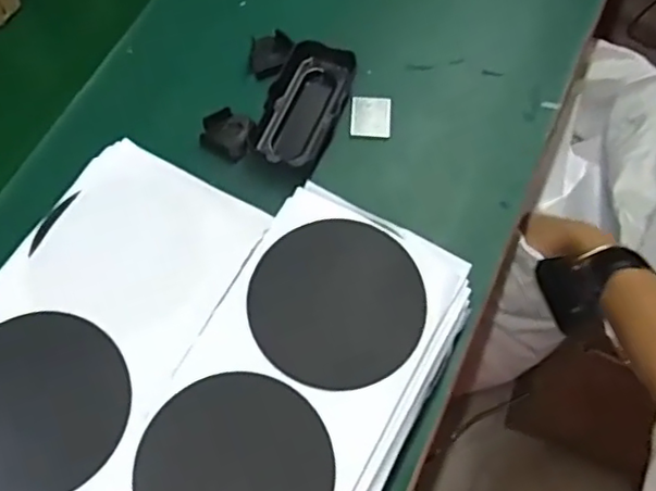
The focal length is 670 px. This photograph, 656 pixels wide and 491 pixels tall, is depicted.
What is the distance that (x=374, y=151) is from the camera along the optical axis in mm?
508

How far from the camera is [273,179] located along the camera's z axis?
489 millimetres

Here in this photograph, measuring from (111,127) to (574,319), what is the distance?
0.41 meters

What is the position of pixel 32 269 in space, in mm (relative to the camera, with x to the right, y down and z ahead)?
(-163, 13, 372)

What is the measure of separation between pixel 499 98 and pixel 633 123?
0.40m

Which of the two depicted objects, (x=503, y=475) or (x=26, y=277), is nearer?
(x=26, y=277)

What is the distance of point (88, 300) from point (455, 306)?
0.20m

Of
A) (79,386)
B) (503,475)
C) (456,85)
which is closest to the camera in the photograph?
(79,386)

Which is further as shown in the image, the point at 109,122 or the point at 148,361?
the point at 109,122

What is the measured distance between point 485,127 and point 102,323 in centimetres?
30.1

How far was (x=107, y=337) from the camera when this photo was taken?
13.95 inches

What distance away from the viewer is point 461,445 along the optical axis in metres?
1.10

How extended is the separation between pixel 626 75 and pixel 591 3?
1.060 feet

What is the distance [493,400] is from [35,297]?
0.92m

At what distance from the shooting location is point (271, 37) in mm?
539

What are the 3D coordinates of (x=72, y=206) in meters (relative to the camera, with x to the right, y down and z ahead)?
(-0.146, -0.022, 0.383)

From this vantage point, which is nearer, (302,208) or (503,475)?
(302,208)

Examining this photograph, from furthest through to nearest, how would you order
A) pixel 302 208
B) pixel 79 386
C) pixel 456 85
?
pixel 456 85 > pixel 302 208 > pixel 79 386

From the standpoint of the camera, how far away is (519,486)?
42.35 inches

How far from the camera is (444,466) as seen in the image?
1.09m

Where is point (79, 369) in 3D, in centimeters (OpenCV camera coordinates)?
(-12.8, 6.4, 34.9)

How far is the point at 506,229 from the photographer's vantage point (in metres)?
0.47

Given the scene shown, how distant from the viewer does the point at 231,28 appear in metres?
0.55
